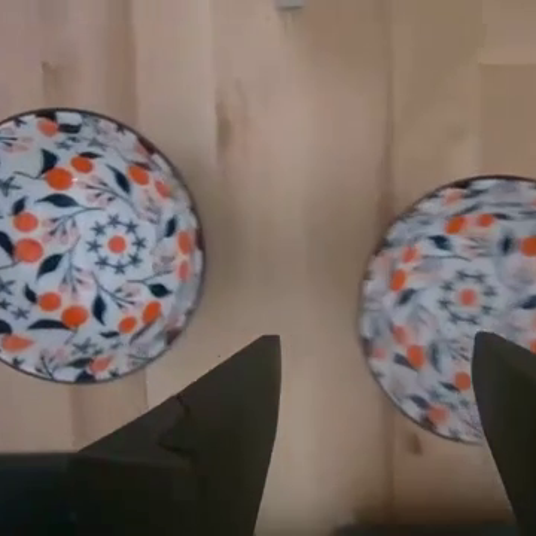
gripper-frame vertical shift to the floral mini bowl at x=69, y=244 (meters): down by 0.020
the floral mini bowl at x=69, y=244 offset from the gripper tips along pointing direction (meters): 0.144
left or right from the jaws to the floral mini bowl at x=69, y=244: left
